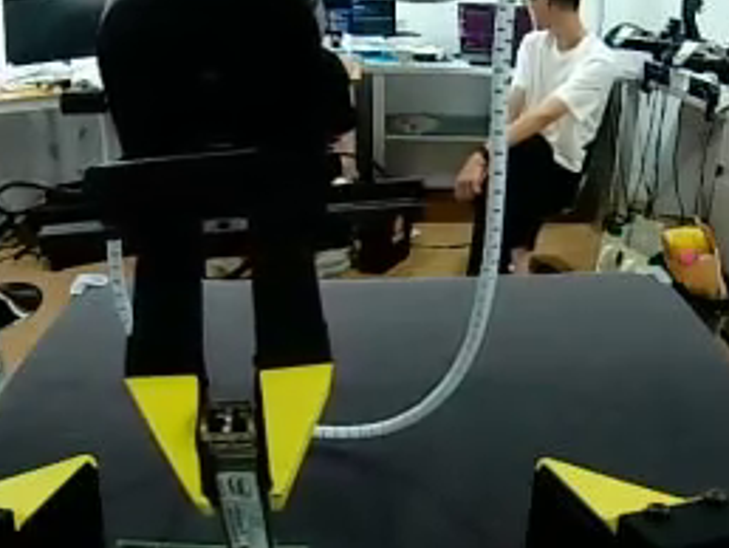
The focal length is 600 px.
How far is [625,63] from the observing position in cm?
228.2

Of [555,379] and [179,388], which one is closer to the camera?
[179,388]

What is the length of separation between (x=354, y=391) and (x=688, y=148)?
205.1cm

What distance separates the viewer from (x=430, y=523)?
0.362m

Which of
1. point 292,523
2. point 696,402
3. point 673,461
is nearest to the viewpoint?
point 292,523

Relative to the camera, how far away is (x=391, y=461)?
16.30 inches

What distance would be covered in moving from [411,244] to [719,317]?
1383mm

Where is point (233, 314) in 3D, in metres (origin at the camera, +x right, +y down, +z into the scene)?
(-0.131, 0.042, 0.587)

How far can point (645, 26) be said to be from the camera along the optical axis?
259.4 centimetres

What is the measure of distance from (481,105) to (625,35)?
79.2 cm

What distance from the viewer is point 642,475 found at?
0.388 metres

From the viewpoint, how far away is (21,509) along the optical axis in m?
0.076

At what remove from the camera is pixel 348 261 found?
236.1cm

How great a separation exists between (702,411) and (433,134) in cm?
227.8

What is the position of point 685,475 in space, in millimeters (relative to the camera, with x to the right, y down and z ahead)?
(243, 152, 382)

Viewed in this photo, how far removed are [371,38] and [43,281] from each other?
1.781m

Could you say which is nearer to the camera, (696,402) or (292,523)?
(292,523)

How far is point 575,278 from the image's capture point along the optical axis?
65.5cm

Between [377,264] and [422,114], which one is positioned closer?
[377,264]

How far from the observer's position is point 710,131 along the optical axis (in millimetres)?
1838

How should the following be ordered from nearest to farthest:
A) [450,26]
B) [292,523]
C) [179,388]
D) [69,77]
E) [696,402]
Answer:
[179,388], [292,523], [696,402], [69,77], [450,26]

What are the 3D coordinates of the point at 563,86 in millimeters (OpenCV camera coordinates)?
(622, -569, 1698)

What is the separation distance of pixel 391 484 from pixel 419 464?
0.093 feet
